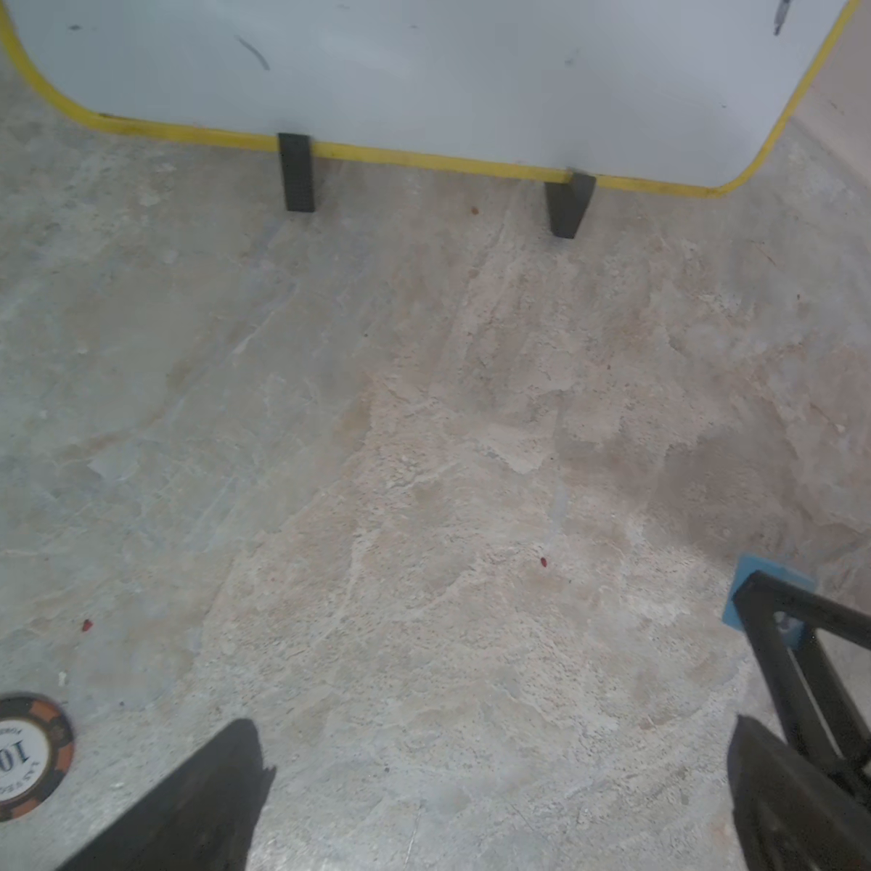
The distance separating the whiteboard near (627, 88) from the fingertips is 0.26 metres.
